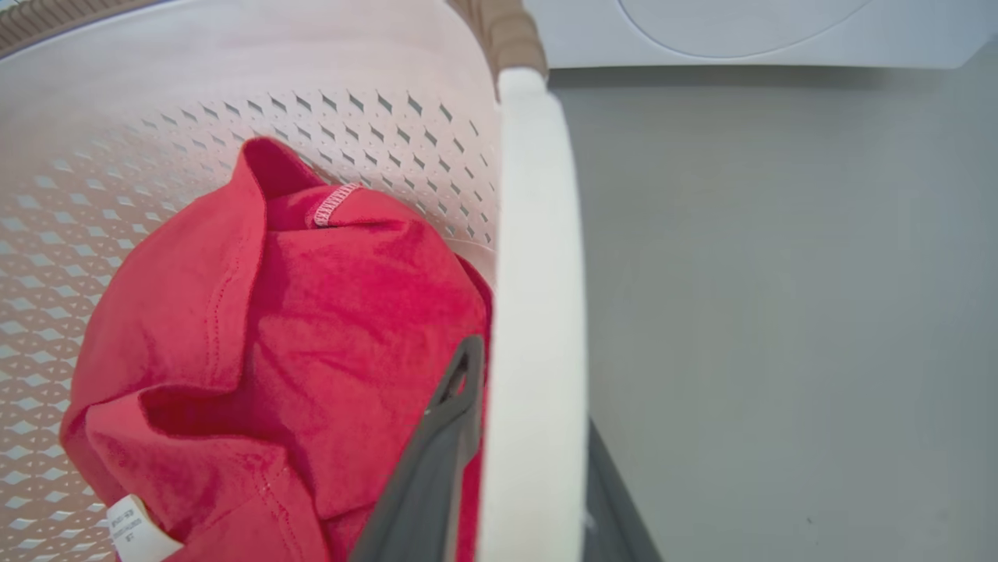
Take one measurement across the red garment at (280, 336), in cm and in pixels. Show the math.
Physical size ≈ 14.7 cm
Edge pixels: (160, 527), (373, 190)
Size in pixels = √((373 − 160)² + (527 − 190)²) = 399 px
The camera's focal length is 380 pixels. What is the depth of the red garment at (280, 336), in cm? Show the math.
Distance = focal length × physical size / size in pixels = 380 × 14.7 / 399 = 14.0 cm
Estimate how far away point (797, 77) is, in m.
0.194
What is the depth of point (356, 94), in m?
0.151
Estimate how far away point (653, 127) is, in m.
0.209
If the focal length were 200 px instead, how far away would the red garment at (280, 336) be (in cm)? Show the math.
Distance = focal length × physical size / size in pixels = 200 × 14.7 / 399 = 7.4 cm
